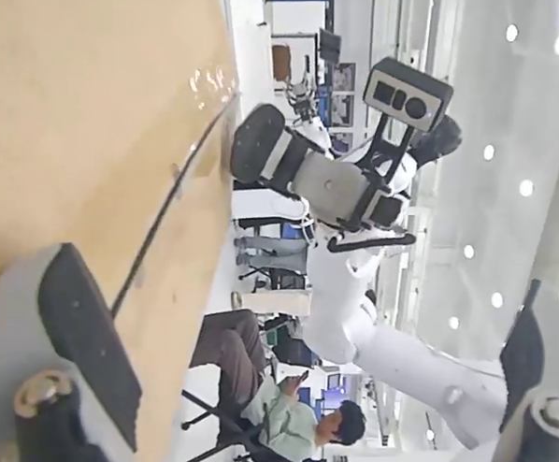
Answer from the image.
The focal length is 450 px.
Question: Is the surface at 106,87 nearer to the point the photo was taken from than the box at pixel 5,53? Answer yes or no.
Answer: No.

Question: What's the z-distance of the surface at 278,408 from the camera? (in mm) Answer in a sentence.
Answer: From where the picture was taken, the surface at 278,408 is about 2501 mm away.

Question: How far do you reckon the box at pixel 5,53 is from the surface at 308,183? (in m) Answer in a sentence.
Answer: Taking depth into account, the box at pixel 5,53 and the surface at 308,183 are 0.266 m apart.

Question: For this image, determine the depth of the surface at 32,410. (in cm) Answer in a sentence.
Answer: The surface at 32,410 is at a depth of 7.6 cm.

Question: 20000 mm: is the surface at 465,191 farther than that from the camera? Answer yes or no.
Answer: No.

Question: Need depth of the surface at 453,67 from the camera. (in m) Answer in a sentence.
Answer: The range from the camera to the surface at 453,67 is 6.104 m.

